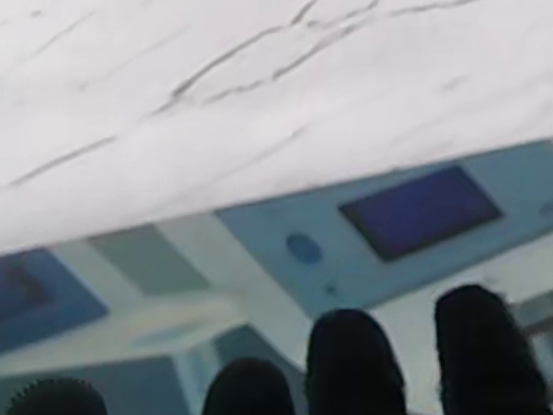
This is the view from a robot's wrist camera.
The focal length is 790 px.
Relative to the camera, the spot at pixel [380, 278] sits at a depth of 23.6 in.
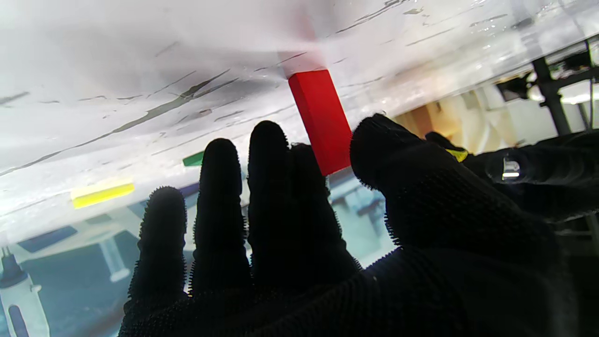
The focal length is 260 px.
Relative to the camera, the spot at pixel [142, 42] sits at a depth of 1.9 in.
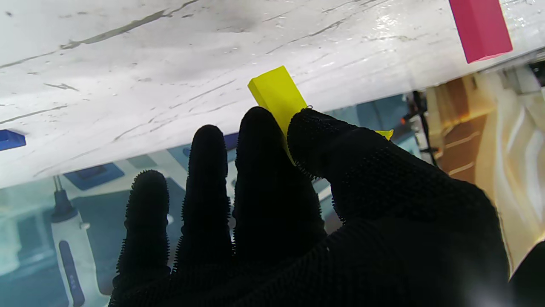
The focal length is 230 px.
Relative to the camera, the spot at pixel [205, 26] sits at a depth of 3.6 in.
